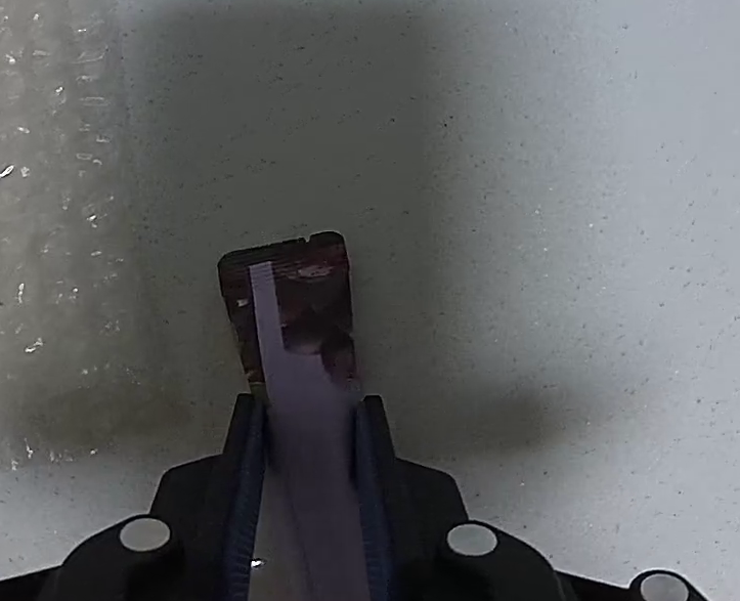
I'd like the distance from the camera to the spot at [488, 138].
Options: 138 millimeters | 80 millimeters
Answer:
138 millimeters
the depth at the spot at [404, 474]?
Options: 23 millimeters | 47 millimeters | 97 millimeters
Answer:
97 millimeters
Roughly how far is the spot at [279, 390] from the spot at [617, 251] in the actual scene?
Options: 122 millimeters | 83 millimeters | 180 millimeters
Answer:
83 millimeters
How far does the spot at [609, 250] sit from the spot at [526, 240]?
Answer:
21 millimeters
